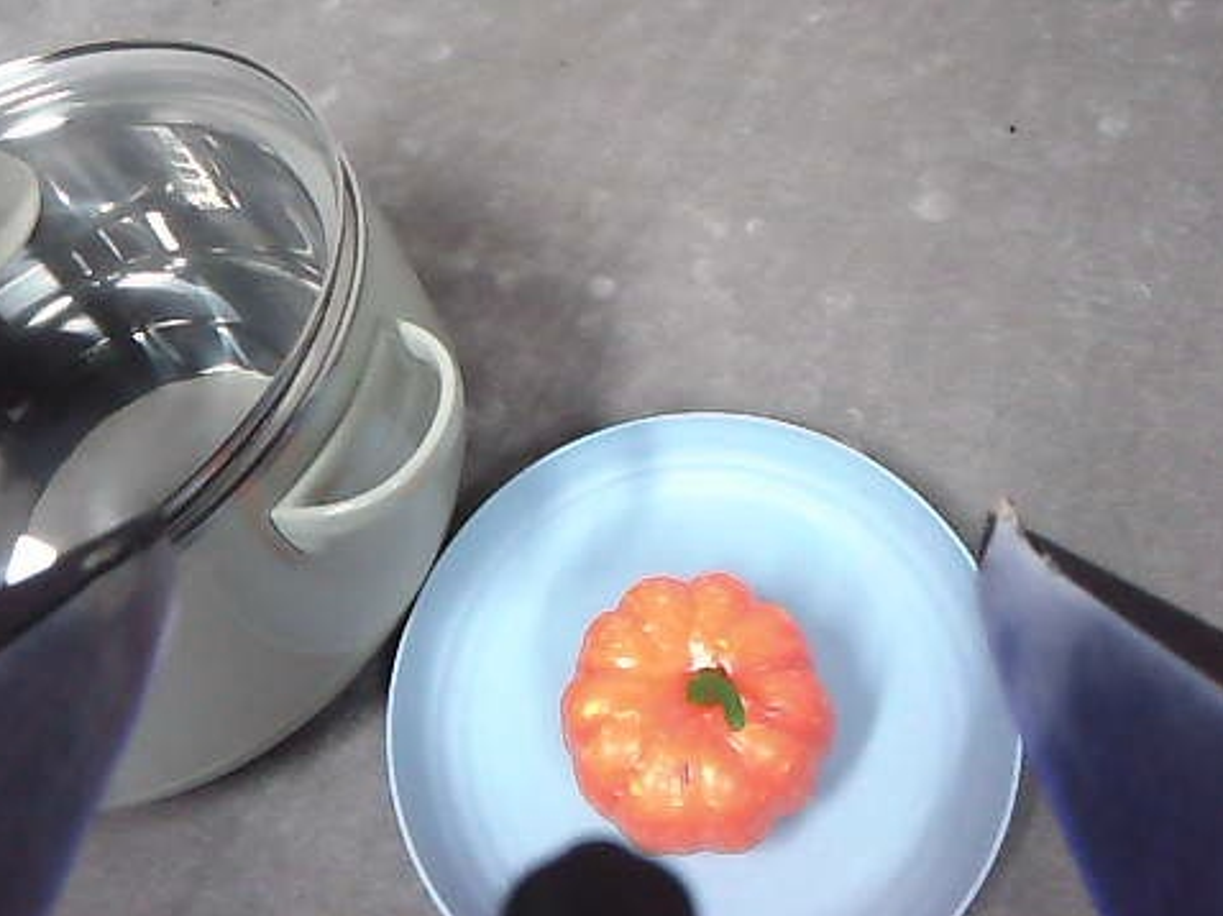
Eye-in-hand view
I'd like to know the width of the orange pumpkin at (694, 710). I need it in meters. 0.077 m
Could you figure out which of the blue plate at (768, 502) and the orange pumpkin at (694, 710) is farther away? the blue plate
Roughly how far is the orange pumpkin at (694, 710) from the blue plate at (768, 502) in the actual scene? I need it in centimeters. 10.7 cm
